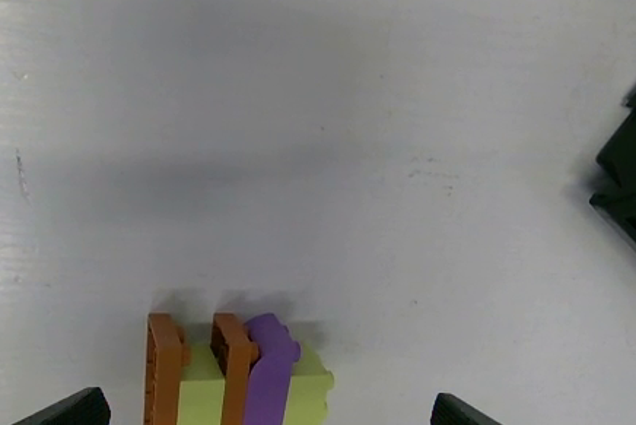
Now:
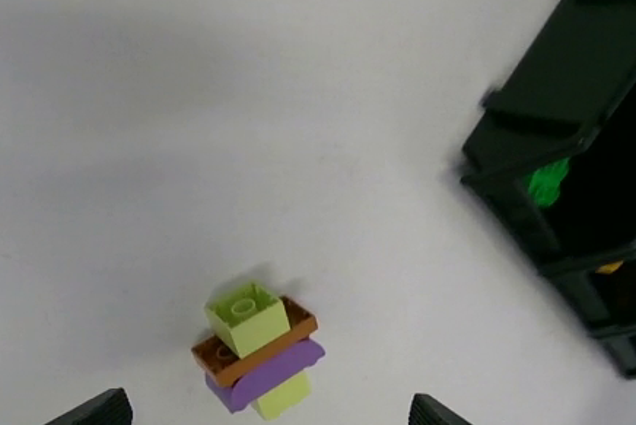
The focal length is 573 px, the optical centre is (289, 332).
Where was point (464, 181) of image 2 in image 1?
[595, 202]
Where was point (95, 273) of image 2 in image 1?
[147, 303]
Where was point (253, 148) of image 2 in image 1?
[328, 164]
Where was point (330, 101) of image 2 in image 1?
[425, 107]
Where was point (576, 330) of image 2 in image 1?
out of view
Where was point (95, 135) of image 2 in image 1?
[145, 155]
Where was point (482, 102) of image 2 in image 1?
[626, 102]
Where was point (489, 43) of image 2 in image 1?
out of view
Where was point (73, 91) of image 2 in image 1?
[120, 108]
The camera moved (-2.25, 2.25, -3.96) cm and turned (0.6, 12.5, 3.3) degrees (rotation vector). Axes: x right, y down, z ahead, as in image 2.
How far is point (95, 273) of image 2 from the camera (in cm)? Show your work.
In image 1: (147, 303)
Lens distortion: small
With the camera's turn undone = (147, 303) rotated by (-0.6, -12.5, -3.3) degrees = (3, 320)
Parallax in x = 3 - 95 = -92 px
Pixels from centre = 3 - 289 = -286 px
Depth = (focal length × move right - pixels from centre × move ahead) / parallax = (573 × (-2.25) - (-286) × (-3.96)) / (-92) = (-1289.25 - 1132.56) / (-92) = -2421.81 / (-92) = 26.3 cm
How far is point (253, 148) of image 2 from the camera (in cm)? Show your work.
In image 1: (328, 164)
Lens distortion: small
With the camera's turn undone = (328, 164) rotated by (-0.6, -12.5, -3.3) degrees = (193, 170)
Parallax in x = 193 - 253 = -60 px
Pixels from centre = 193 - 289 = -96 px
Depth = (focal length × move right - pixels from centre × move ahead) / parallax = (573 × (-2.25) - (-96) × (-3.96)) / (-60) = (-1289.25 - 380.16) / (-60) = -1669.41 / (-60) = 27.8 cm
